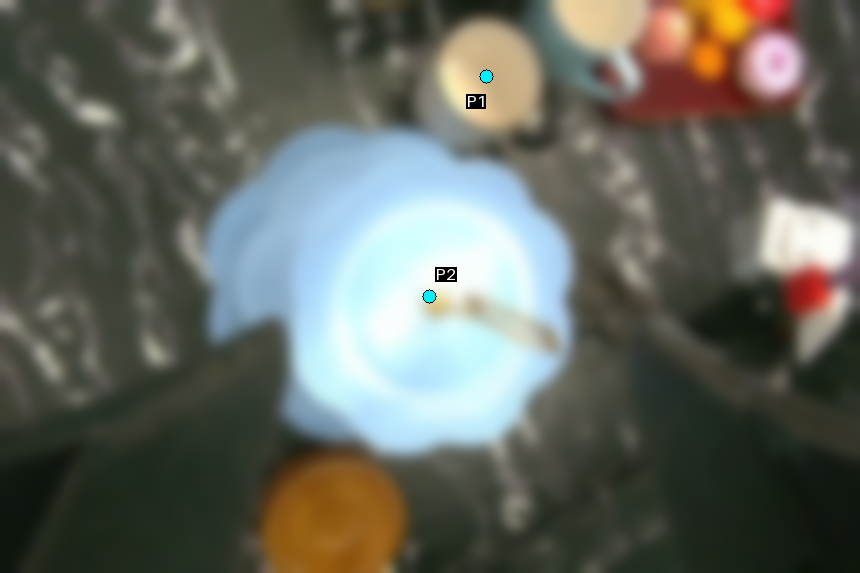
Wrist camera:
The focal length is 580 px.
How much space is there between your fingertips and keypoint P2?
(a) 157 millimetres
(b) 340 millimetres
a
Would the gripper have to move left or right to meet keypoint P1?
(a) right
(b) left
a
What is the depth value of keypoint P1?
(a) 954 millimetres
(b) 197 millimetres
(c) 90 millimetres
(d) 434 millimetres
d
